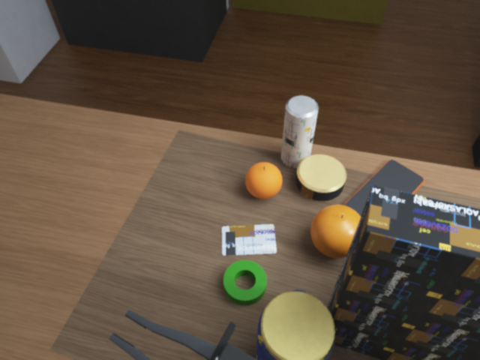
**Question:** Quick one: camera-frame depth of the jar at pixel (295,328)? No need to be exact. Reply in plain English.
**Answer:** In this image, the depth of the jar at pixel (295,328) is roughly 18 inches.

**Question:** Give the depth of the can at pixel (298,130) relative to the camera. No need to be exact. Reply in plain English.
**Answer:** The z-distance from the camera to the can at pixel (298,130) is 28 inches.

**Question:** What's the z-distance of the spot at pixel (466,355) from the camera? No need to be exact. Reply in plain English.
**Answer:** The estimated depth of the spot at pixel (466,355) from the camera is 19 inches.

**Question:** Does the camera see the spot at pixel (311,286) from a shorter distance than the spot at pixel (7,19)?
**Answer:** yep

